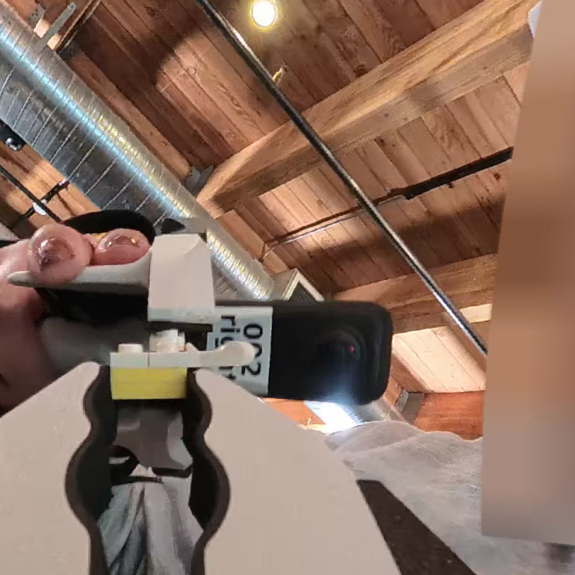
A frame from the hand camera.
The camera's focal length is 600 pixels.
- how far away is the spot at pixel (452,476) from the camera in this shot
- 0.35 meters
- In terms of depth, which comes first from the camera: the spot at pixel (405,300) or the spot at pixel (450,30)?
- the spot at pixel (450,30)
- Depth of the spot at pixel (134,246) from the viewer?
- 0.18 meters
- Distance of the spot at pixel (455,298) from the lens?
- 3.70 meters
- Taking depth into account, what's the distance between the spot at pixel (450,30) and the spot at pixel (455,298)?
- 1.37 meters
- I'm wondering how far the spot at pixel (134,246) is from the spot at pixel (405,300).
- 3.79 meters
